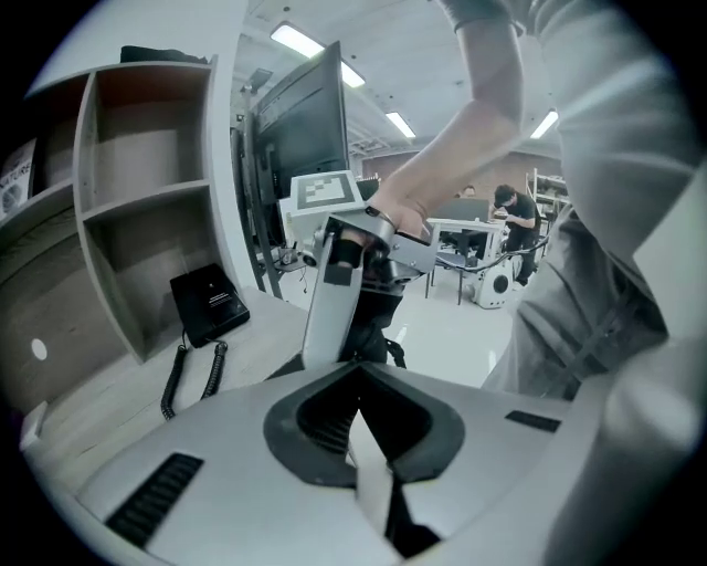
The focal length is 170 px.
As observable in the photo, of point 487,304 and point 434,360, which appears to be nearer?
point 434,360

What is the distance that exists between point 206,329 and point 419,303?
5.554ft

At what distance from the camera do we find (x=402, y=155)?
4.068 meters

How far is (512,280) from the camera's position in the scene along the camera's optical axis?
1.330 metres

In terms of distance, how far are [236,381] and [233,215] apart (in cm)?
43.5

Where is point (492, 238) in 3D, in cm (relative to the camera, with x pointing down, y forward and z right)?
(-55.9, 177.3, 175.4)

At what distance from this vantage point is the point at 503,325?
1.198 meters

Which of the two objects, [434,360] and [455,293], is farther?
[455,293]

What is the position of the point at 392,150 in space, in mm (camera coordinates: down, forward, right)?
(-3817, 4070, 1045)

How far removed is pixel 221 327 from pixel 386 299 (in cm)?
28.7

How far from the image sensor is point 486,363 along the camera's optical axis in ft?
2.995

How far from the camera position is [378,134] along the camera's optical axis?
3.319 metres

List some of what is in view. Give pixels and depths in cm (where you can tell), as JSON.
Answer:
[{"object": "dark case", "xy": [376, 324]}, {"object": "monitor", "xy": [301, 134], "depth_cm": 58.8}]

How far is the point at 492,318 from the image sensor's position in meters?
1.299

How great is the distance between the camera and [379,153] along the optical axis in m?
4.208

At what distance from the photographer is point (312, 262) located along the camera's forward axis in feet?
0.612

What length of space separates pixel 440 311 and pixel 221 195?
5.643ft
